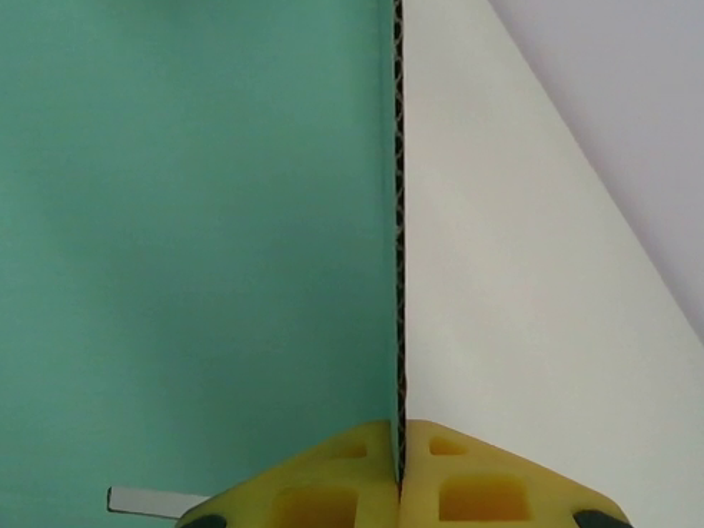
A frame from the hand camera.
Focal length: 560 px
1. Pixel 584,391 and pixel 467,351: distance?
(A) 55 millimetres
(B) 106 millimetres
B
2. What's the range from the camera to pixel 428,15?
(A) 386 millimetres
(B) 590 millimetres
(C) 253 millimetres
A
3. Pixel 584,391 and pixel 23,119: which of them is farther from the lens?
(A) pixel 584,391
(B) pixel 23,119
A
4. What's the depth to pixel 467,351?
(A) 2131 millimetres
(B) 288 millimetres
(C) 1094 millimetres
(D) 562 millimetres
B
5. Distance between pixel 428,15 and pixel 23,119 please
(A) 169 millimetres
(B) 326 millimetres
B
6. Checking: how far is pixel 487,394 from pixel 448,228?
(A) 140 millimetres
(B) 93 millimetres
B
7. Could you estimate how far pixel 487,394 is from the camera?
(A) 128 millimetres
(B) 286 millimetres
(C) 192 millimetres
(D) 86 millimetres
B
